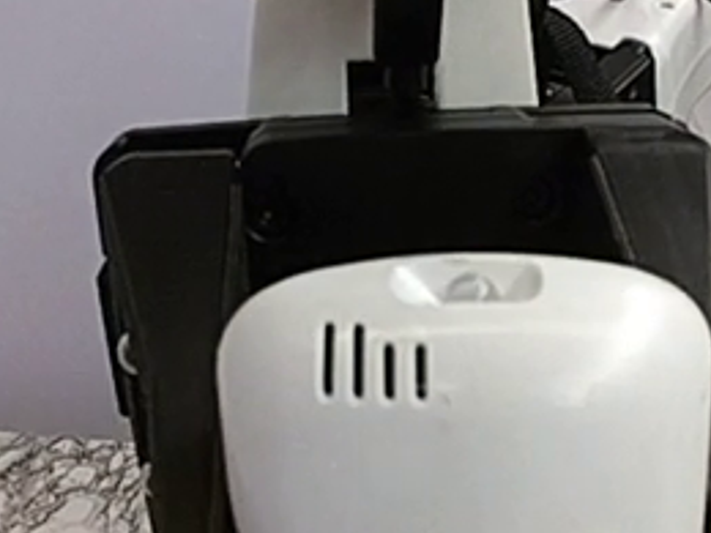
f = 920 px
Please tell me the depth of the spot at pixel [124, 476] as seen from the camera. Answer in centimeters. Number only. 67.7
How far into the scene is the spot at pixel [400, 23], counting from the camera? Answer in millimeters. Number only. 147
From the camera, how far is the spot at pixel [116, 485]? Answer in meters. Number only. 0.669
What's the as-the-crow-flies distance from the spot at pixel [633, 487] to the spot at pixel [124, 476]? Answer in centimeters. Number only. 65.3
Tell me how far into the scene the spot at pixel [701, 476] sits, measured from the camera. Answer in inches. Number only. 3.1
